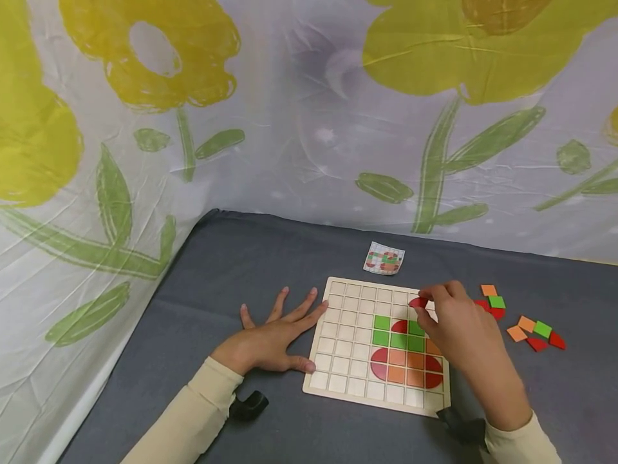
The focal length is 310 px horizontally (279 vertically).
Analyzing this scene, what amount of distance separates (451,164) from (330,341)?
37.3 cm

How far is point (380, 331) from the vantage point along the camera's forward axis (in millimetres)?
533

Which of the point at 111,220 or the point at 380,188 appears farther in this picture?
the point at 380,188

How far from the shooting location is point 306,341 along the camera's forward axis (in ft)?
1.704

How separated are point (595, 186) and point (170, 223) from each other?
0.687 meters

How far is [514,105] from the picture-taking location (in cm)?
36.3

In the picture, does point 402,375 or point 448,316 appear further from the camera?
point 402,375

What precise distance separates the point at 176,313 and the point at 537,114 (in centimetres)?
65.0

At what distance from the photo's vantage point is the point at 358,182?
518 mm

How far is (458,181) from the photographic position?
501 millimetres

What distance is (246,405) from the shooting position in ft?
1.355

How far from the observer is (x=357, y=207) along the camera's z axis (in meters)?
0.606

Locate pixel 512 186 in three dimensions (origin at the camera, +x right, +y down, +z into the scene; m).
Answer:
(0.329, -0.082, 0.482)

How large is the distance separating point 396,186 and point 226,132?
0.952ft

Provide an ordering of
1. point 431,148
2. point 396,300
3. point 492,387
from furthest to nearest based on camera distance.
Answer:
1. point 396,300
2. point 431,148
3. point 492,387

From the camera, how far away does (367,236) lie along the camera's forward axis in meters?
0.681

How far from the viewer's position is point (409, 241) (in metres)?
0.659

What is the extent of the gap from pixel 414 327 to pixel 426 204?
0.809 feet

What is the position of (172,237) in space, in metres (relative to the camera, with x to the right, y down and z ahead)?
(-0.242, 0.011, 0.575)

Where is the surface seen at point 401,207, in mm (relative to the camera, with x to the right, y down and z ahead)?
(178, -52, 588)

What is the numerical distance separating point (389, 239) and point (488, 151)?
0.941 ft

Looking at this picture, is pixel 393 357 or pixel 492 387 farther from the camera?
pixel 393 357

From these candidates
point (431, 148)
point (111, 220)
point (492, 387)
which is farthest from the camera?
point (431, 148)
